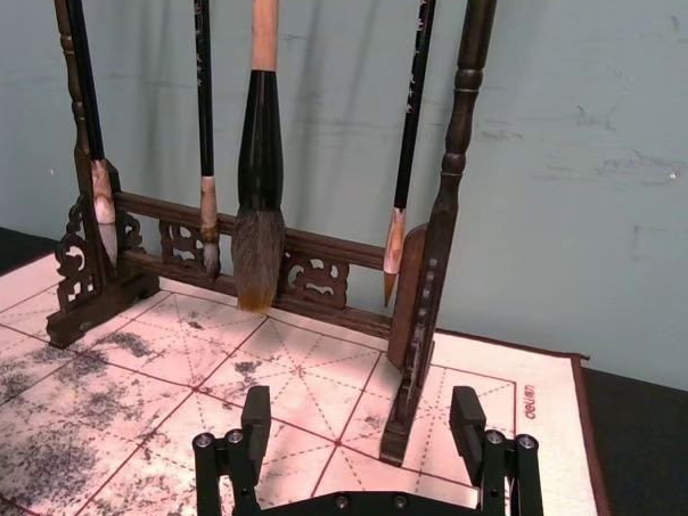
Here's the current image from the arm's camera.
From the look of it, the point at column 204, row 368 is 0.309 m from the camera.
The point at column 79, row 498 appears at a camera distance of 0.219 m.
From the look of it, the point at column 534, row 371 is 0.324 m from the camera.
The point at column 497, row 239 lies at roughly 0.344 m from the camera.
The z-distance from the camera to the point at column 285, row 449 is 0.254 m.
The scene depth at the point at column 219, row 314 is 0.368 m.
Measured from the camera, the point at column 419, row 187 is 0.350 m away.
